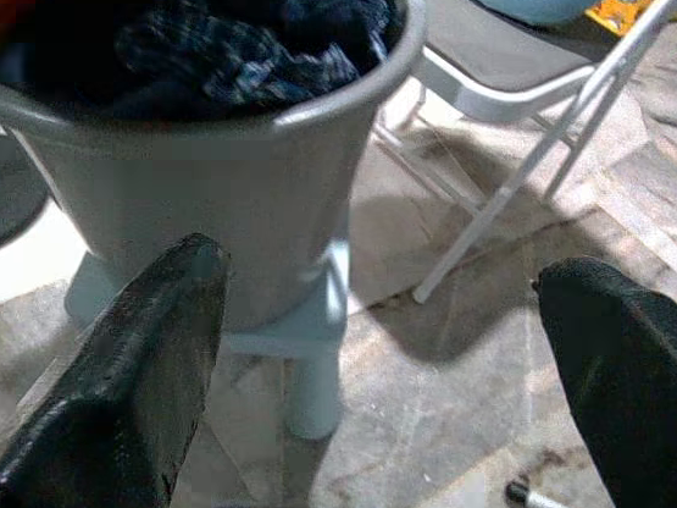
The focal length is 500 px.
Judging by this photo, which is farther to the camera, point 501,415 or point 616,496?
point 501,415

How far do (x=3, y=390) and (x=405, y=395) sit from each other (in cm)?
60.7

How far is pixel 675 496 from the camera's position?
6.6 centimetres

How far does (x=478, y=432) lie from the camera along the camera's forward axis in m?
0.796

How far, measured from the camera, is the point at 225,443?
741mm

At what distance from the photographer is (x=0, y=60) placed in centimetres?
24.6

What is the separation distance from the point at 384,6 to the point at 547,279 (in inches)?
12.70

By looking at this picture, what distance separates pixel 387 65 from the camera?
1.000 feet

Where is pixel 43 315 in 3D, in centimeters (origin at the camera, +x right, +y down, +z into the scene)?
(-47.4, 9.9, 80.5)

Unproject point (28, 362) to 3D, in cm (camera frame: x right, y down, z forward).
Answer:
(-47.0, 16.4, 76.2)

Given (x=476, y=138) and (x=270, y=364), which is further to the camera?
(x=476, y=138)

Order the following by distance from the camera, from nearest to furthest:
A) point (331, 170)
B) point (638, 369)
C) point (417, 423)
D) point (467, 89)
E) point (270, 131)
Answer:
1. point (638, 369)
2. point (270, 131)
3. point (331, 170)
4. point (467, 89)
5. point (417, 423)

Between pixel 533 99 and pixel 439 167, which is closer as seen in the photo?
pixel 533 99

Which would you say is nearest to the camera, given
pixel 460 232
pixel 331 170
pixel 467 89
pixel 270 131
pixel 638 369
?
pixel 638 369

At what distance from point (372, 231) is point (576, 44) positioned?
18.47 inches

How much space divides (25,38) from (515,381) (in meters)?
0.830

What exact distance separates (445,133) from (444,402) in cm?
63.9

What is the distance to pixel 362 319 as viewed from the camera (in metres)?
0.882

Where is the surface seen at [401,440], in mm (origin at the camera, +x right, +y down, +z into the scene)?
(99, 291, 774)

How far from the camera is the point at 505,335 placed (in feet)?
2.954

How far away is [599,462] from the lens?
0.276ft

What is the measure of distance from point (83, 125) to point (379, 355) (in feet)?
2.223

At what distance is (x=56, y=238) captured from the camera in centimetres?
88.8
